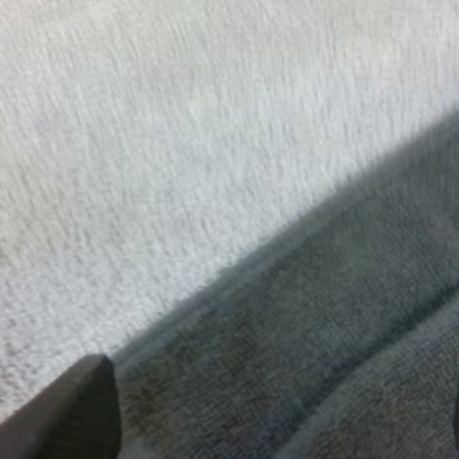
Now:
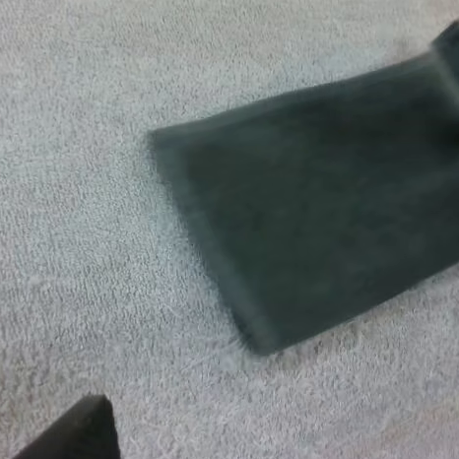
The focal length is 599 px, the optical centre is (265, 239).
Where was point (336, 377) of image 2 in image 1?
out of view
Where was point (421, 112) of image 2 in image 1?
out of view
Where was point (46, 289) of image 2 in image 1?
out of view
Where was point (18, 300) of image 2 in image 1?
out of view
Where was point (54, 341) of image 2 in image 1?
out of view
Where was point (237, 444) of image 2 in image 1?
out of view
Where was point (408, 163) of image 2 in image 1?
out of view
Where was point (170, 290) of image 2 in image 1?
out of view
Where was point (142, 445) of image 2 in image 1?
out of view
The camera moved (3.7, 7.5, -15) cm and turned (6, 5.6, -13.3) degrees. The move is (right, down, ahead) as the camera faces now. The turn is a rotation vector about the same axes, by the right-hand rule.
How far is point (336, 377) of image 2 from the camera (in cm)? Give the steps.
Match in image 1: out of view, so can't triangulate
Depth ≈ 35.9 cm
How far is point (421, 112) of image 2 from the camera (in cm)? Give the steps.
Match in image 1: out of view, so can't triangulate
Depth ≈ 41.0 cm
